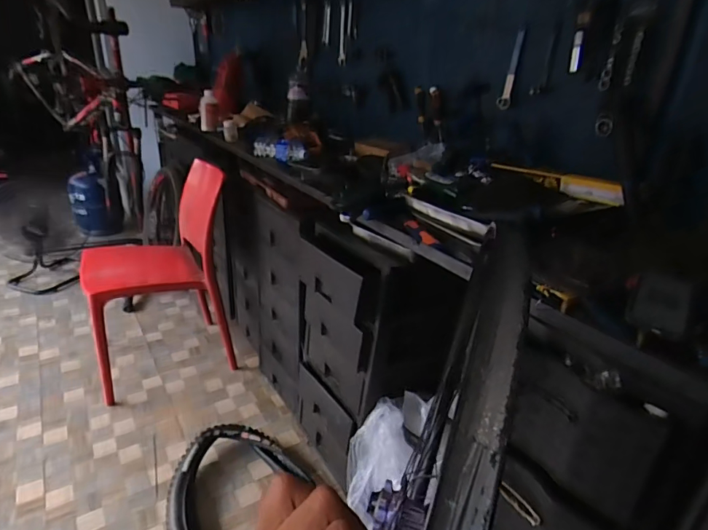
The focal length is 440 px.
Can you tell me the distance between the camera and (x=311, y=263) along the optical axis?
1208 mm

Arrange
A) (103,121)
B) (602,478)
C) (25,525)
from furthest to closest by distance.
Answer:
(103,121) > (25,525) > (602,478)

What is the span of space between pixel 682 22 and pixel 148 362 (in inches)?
78.56

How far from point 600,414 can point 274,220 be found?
106.8 centimetres

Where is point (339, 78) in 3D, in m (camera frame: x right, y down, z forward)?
(-0.057, -0.709, 1.689)

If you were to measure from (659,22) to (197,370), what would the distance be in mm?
1798

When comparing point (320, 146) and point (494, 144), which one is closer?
point (494, 144)

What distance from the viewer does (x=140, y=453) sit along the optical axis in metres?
1.442

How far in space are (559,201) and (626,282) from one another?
0.773ft

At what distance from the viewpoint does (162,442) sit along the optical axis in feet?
4.878

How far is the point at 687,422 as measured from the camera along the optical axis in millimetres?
538

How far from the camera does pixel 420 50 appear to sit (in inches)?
51.68

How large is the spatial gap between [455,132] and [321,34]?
0.809 meters

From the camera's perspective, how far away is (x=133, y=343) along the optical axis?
1.993 m

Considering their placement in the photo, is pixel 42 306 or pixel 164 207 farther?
pixel 164 207

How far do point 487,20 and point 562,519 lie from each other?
1.102 meters

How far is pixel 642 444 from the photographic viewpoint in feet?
1.882

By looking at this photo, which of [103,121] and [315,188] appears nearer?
[315,188]

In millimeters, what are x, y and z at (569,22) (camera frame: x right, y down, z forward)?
(466, -524, 963)

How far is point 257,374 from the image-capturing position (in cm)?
182.4

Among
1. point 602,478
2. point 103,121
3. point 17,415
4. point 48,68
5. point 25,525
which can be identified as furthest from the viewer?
point 48,68

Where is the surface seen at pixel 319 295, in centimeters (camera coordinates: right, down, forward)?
(-9.6, 8.4, 123.8)

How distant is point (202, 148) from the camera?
6.702 feet
